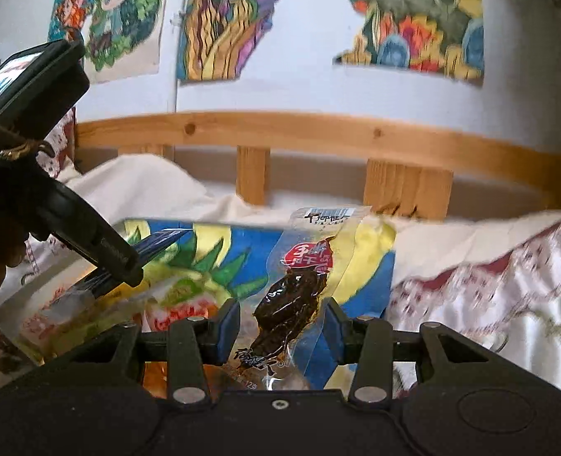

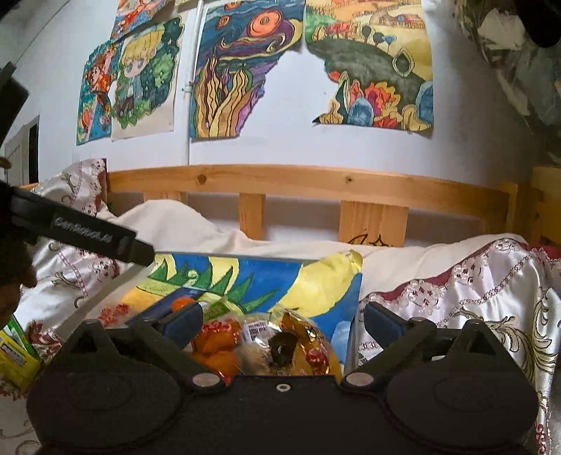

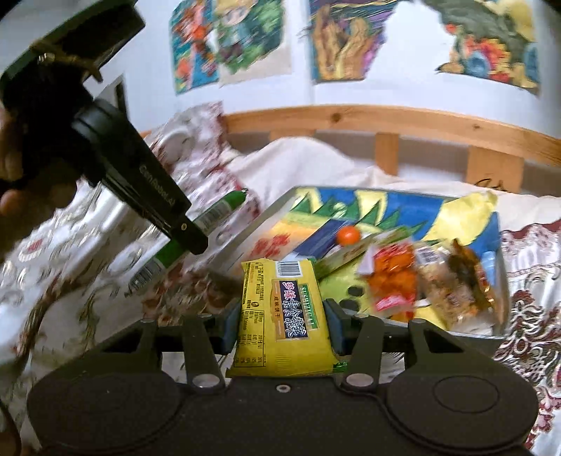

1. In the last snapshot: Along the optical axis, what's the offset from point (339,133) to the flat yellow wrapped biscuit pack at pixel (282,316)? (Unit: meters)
-0.391 m
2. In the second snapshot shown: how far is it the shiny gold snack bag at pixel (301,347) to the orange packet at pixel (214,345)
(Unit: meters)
0.082 m
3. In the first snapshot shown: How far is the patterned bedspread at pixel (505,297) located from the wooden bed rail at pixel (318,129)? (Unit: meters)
0.306 m
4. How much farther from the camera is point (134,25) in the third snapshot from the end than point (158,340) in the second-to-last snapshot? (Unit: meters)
0.442 m
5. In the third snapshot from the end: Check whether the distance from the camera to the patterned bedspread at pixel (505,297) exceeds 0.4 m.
No
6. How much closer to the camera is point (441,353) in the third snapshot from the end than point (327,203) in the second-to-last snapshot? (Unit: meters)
0.405 m
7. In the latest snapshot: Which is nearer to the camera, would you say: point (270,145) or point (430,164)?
Point (430,164)
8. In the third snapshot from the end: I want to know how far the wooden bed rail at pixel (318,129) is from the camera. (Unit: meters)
0.402 m
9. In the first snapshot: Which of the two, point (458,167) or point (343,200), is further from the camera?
Point (343,200)
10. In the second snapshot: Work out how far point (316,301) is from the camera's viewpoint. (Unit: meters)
0.334 m
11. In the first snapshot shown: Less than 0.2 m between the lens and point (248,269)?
No
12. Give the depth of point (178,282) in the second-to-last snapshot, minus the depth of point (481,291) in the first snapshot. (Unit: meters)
0.175 m
